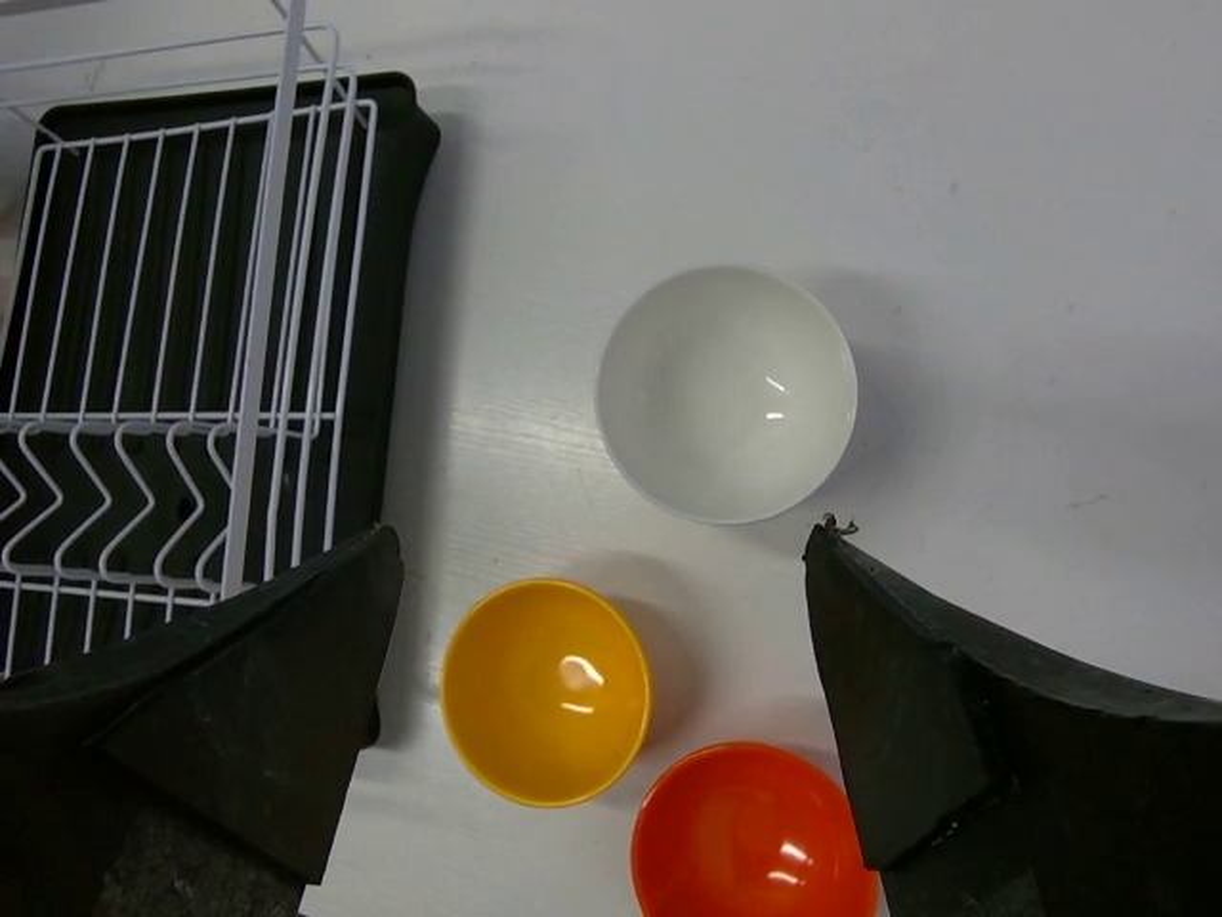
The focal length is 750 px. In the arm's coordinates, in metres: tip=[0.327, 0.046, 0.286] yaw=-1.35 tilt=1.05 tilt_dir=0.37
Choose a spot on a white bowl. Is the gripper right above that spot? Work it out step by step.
White bowl: pixel (728, 377)
Going straight down, the gripper lands at: (748, 563)
Gap right in the image ≈ -0.006 m
Gap up in the image ≈ 0.098 m
Image right, in the arm's axes = (cos(yaw), sin(yaw)) = (cos(-1.35), sin(-1.35)) = (0.219, -0.976)
Image up, in the arm's axes = (-sin(yaw), cos(yaw)) = (0.976, 0.219)
Move = gap right × image right + gap up × image up = -0.006 × (0.219, -0.976) + 0.098 × (0.976, 0.219) = (0.094, 0.027) m
New position = tip + move = (0.327, 0.046) + (0.094, 0.027) = (0.421, 0.073) m
Length of the move = √(0.094² + 0.027²) = 0.098 m
Lined up (within 0.02 m)? 0.098 ≥ 0.02, so no
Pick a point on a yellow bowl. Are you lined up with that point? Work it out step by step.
Yellow bowl: pixel (545, 677)
Going straight down, the gripper lands at: (748, 563)
Gap right in the image ≈ -0.110 m
Gap up in the image ≈ -0.062 m
Image right, in the arm's axes = (cos(yaw), sin(yaw)) = (cos(-1.35), sin(-1.35)) = (0.219, -0.976)
Image up, in the arm's axes = (-sin(yaw), cos(yaw)) = (0.976, 0.219)
Move = gap right × image right + gap up × image up = -0.110 × (0.219, -0.976) + (-0.062) × (0.976, 0.219) = (-0.085, 0.094) m
New position = tip + move = (0.327, 0.046) + (-0.085, 0.094) = (0.242, 0.140) m
Length of the move = √((-0.085)² + 0.094²) = 0.127 m
Lined up (within 0.02 m)? 0.127 ≥ 0.02, so no
